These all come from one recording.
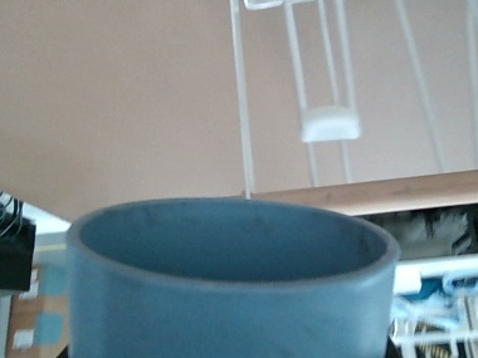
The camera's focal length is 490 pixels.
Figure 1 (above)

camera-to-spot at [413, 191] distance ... 191 millimetres.
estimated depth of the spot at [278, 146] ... 584 millimetres.
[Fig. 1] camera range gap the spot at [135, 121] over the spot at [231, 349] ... 416 millimetres.
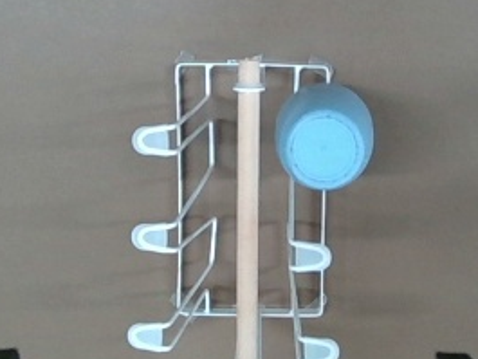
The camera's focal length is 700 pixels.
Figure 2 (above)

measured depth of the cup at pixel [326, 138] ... 452 millimetres.
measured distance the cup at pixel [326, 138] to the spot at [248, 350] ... 150 millimetres.
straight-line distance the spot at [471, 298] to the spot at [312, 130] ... 287 millimetres.
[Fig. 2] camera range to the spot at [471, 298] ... 640 millimetres.
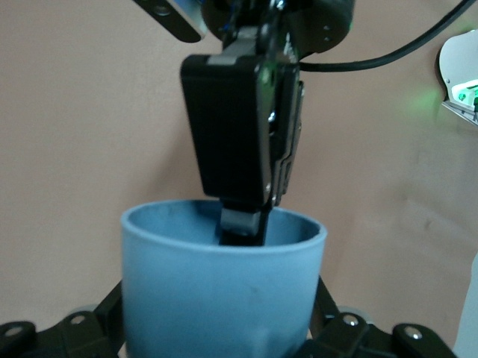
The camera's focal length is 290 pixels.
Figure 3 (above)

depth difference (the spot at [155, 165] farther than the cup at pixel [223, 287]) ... 367 millimetres.
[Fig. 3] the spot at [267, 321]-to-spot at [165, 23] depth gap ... 75 millimetres.
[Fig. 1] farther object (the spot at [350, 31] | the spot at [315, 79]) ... The spot at [315, 79].
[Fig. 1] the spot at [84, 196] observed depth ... 725 millimetres.
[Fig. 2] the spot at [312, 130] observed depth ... 452 millimetres.
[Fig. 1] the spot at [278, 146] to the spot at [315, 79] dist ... 156 millimetres.
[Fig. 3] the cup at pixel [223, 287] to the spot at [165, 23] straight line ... 156 millimetres.
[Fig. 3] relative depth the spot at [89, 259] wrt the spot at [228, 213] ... 274 millimetres.
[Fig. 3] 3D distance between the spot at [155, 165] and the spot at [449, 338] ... 718 millimetres.
